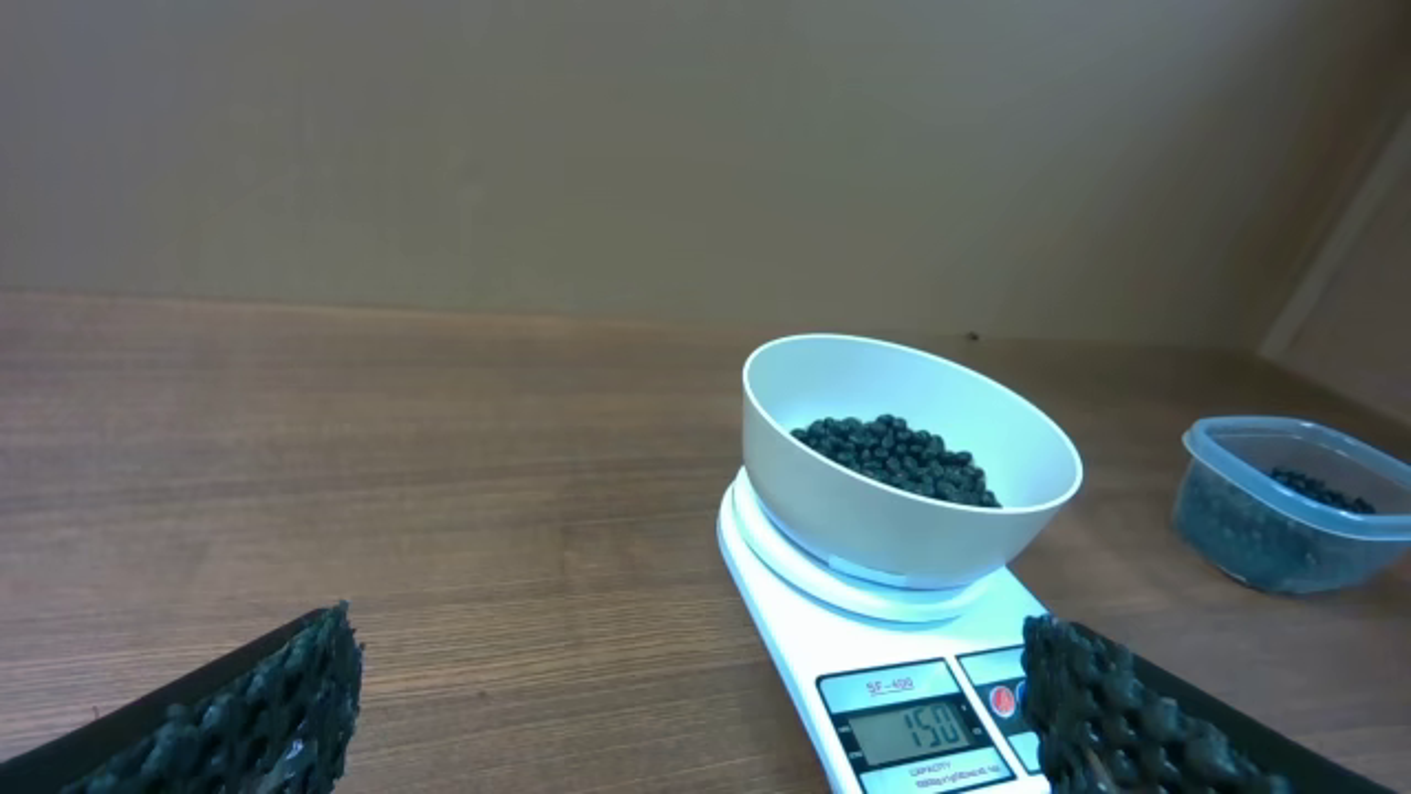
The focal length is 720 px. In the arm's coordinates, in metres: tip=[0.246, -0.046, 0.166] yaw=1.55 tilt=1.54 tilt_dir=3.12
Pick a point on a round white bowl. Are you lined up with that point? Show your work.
Round white bowl: pixel (898, 539)
Going straight down, the gripper lands: below the image
Error right in the image ≈ 0.097 m
Error up in the image ≈ 0.165 m
Image right, in the arm's axes = (cos(yaw), sin(yaw)) = (cos(1.55), sin(1.55)) = (0.021, 1.000)
Image up, in the arm's axes = (-sin(yaw), cos(yaw)) = (-1.000, 0.021)
Move = error right × image right + error up × image up = 0.097 × (0.021, 1.000) + 0.165 × (-1.000, 0.021) = (-0.163, 0.100) m
Goal = tip + move = (0.246, -0.046) + (-0.163, 0.100) = (0.083, 0.054) m
Length of the move = √((-0.163)² + 0.100²) = 0.191 m
Lined up (within 0.02 m)? 0.191 ≥ 0.02, so no
